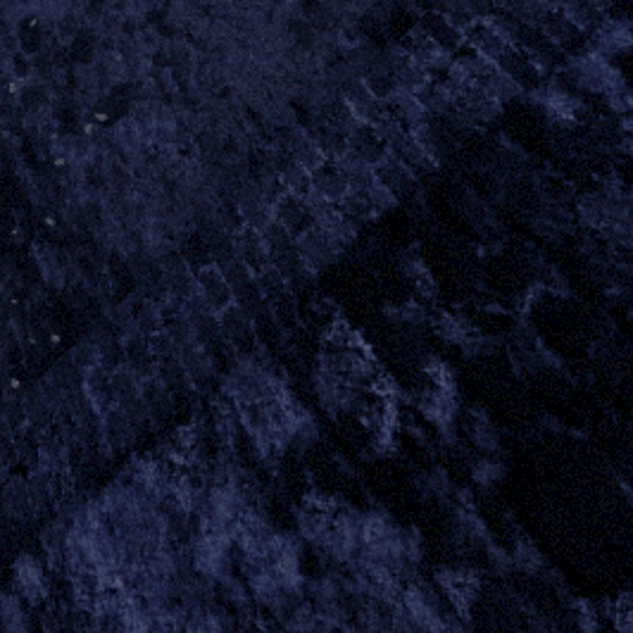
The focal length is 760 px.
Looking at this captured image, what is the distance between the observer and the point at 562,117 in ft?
5.97

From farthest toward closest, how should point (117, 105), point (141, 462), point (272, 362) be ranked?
point (117, 105), point (141, 462), point (272, 362)

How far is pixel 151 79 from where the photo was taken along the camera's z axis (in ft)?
12.6

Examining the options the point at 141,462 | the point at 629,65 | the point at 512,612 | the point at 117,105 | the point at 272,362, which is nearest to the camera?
the point at 512,612

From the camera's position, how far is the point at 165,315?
2.37m

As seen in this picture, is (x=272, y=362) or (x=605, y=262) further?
(x=272, y=362)

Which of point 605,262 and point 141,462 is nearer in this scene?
point 605,262

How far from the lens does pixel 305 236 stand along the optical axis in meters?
2.17

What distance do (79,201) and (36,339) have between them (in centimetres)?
67

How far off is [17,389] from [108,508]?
5.62 ft

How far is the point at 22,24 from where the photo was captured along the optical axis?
455 cm

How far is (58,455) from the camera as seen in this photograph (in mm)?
2443

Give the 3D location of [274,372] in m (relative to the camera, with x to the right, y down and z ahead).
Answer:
(-0.10, 0.13, 2.11)

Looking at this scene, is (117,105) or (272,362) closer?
(272,362)

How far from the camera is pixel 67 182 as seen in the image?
13.1 ft

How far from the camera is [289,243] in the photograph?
7.19ft

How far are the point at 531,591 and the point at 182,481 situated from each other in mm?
968

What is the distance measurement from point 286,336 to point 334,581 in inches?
23.9

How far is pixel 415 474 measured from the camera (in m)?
1.82

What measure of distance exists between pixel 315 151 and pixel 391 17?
1234 millimetres

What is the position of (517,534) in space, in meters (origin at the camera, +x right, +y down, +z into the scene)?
(0.43, 0.45, 1.66)

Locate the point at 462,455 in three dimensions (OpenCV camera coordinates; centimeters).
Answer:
(34, 30, 177)

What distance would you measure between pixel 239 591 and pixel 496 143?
126 centimetres
